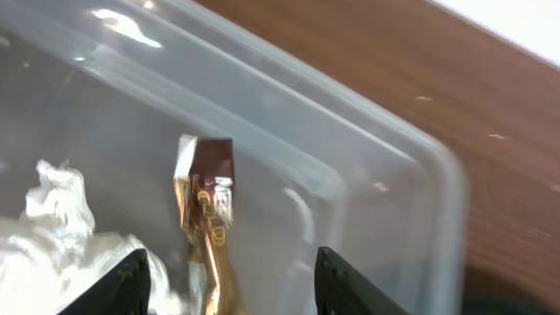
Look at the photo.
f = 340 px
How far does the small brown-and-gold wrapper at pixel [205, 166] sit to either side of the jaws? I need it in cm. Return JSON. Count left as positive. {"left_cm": 1.7}
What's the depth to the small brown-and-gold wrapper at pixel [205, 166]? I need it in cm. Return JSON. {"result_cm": 19.7}
